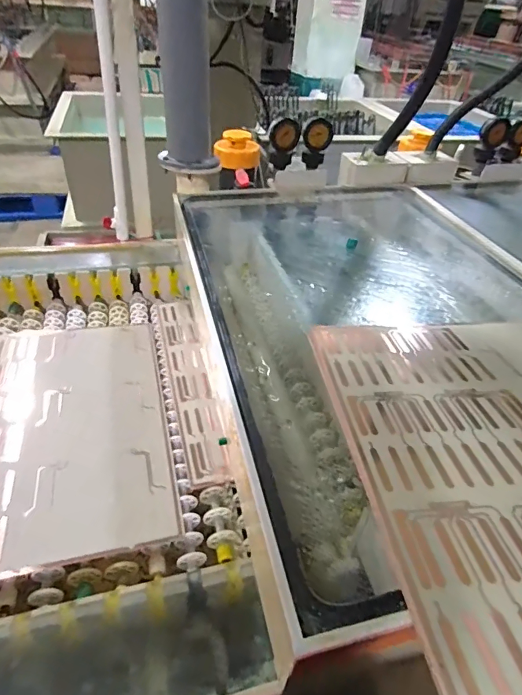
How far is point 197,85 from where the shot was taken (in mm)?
1004

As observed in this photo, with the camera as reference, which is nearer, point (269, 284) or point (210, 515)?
point (210, 515)

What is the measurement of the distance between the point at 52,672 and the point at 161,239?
3.024 ft

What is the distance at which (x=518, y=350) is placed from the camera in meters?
0.566

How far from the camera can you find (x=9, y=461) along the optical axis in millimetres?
608

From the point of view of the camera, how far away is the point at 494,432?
1.449 feet

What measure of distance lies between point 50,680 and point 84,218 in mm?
2220

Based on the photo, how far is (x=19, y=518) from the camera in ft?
1.819

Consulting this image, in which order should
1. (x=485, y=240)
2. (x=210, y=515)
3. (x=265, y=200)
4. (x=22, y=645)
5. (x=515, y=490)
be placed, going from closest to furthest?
(x=515, y=490), (x=22, y=645), (x=210, y=515), (x=485, y=240), (x=265, y=200)

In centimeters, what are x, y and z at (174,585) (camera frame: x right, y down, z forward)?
(-9.8, 26.9, 47.1)

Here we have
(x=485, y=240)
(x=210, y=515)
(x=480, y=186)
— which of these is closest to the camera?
(x=210, y=515)

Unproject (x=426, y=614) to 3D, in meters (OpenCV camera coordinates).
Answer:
(0.113, 0.183, 0.286)

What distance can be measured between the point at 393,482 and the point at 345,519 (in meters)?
0.184

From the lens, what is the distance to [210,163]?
1.083m

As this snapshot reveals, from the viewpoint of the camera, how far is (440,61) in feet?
3.023

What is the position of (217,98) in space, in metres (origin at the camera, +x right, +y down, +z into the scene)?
(-0.195, -1.127, 1.886)

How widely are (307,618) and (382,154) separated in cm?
109.9

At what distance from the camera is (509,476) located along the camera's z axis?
39.0cm

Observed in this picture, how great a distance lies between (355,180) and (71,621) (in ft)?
3.618

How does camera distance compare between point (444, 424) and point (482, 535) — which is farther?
point (444, 424)

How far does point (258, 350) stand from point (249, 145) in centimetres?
75.7

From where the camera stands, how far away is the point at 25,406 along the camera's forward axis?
685 millimetres

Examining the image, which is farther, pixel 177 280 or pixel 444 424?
pixel 177 280
